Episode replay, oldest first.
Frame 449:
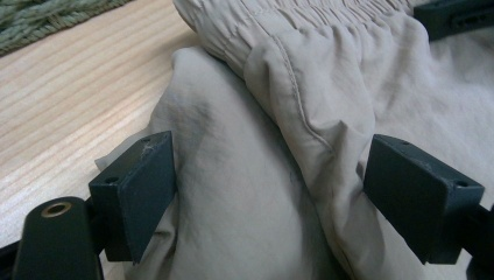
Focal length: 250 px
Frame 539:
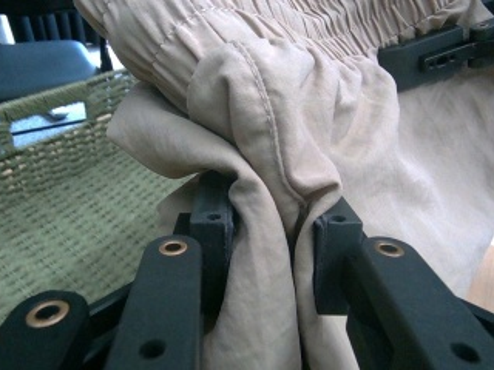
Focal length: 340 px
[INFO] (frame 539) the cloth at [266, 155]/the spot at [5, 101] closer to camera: cloth at [266, 155]
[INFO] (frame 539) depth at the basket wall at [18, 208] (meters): 0.340
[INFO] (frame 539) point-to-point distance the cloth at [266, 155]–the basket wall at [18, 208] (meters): 0.357
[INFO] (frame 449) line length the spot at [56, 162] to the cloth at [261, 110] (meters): 0.086
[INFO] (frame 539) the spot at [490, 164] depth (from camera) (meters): 0.185
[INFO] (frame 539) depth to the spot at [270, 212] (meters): 0.083
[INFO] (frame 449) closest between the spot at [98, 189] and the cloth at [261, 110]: spot at [98, 189]
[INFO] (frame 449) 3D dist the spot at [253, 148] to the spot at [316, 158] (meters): 0.020
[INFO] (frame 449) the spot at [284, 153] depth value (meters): 0.087
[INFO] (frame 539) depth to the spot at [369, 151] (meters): 0.133
